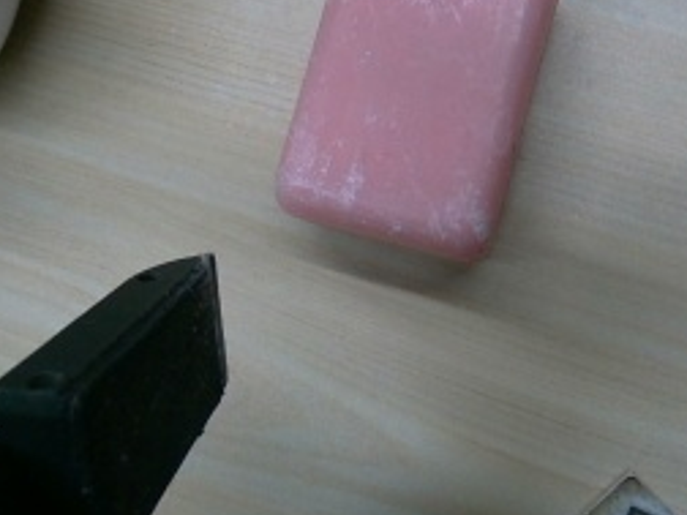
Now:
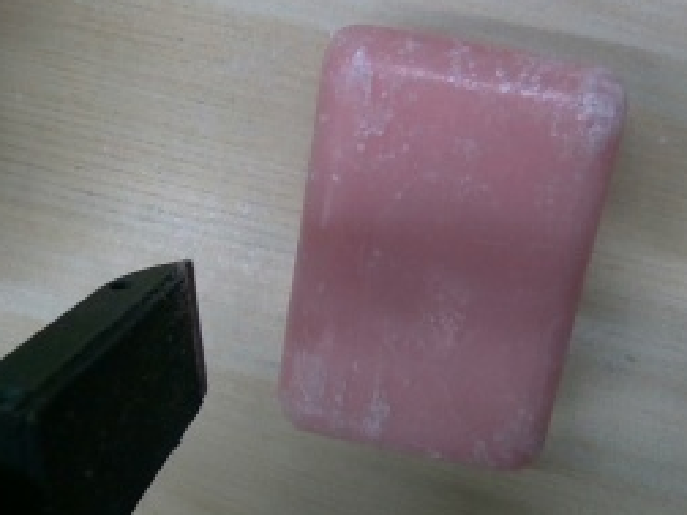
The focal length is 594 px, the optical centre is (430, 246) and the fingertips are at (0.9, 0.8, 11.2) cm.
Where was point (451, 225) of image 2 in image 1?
[424, 34]
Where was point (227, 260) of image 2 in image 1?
[252, 119]
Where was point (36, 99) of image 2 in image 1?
out of view
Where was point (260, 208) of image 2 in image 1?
[284, 79]
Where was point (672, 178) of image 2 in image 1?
[609, 65]
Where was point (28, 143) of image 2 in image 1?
[116, 25]
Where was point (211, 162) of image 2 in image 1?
[252, 42]
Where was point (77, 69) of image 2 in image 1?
out of view
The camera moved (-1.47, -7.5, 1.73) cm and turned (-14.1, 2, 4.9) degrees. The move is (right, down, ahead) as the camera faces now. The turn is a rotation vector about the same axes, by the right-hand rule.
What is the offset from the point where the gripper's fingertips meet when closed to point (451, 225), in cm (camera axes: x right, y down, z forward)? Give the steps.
In image 1: (424, 34)
Lens distortion: small
Corrected for the turn = (424, 34) rotated by (14.1, -2, -4.9) degrees = (374, -149)
Disparity in y = -149 - 225 = -374 px
Pixels from centre = -149 - 246 = -395 px
Depth = (focal length * move down - pixels from centre * move ahead) / disparity = (594 * (-7.5) - (-395) * 1.73) / (-374) = (-4455 - (-683.35)) / (-374) = -3771.65 / (-374) = 10.1 cm
Right of the camera = (x - centre x) * depth / focal length = (451 - 430) * 10.1 / 594 = 0.4 cm
Down from the camera = (y - centre y) * depth / focal length = (225 - 246) * 10.1 / 594 = -0.4 cm
Offset = (right, down, depth) - fingertips = (0.4, -0.4, 10.1) - (0.9, 0.8, 11.2) = (-0.5, -1.2, -1.1) cm
Between the fingers? maybe
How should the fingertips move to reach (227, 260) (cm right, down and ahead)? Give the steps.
In image 1: (252, 119)
Lens distortion: small
Corrected for the turn = (252, 119) rotated by (14.1, -2, -4.9) degrees = (195, -29)
Disparity in y = -29 - 260 = -289 px
Pixels from centre = -29 - 246 = -275 px
Depth = (focal length * move down - pixels from centre * move ahead) / disparity = (594 * (-7.5) - (-275) * 1.73) / (-289) = (-4455 - (-475.75)) / (-289) = -3979.25 / (-289) = 13.8 cm
Right of the camera = (x - centre x) * depth / focal length = (227 - 430) * 13.8 / 594 = -4.7 cm
Down from the camera = (y - centre y) * depth / focal length = (260 - 246) * 13.8 / 594 = 0.3 cm
Offset = (right, down, depth) - fingertips = (-4.7, 0.3, 13.8) - (0.9, 0.8, 11.2) = (-5.6, -0.5, 2.6) cm
Between the fingers? no
